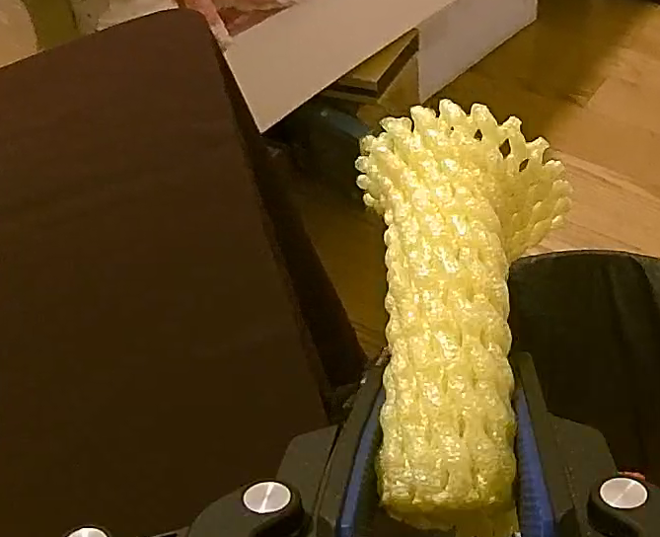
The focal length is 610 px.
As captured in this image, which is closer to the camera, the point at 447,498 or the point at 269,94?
the point at 447,498

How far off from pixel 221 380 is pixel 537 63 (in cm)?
141.7

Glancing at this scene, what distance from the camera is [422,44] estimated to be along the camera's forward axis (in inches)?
44.71

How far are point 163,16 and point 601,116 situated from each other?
1.103 m

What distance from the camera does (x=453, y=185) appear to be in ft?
0.395

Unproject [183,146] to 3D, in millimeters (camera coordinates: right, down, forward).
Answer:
(-65, -52, 255)

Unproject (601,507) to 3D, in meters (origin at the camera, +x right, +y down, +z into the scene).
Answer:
(0.035, 0.033, 0.071)

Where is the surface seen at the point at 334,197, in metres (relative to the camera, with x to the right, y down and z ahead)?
(0.008, -0.127, 1.093)

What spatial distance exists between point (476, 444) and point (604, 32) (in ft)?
5.571

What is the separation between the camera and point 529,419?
0.092 m

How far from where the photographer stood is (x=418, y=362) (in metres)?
0.102

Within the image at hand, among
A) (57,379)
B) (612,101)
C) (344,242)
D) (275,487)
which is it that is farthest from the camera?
(612,101)

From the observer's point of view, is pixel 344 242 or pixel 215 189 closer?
pixel 215 189

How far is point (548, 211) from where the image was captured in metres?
0.132

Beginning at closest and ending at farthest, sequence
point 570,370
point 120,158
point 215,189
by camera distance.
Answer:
point 215,189 → point 120,158 → point 570,370

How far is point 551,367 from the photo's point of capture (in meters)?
0.355

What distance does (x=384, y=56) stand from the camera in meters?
1.017

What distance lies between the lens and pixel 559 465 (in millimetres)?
81

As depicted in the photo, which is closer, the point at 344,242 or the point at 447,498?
the point at 447,498

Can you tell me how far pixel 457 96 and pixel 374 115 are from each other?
1.175 ft

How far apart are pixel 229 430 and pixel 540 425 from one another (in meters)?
0.096

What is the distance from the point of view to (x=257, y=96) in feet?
2.693

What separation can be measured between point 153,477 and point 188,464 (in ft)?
0.037
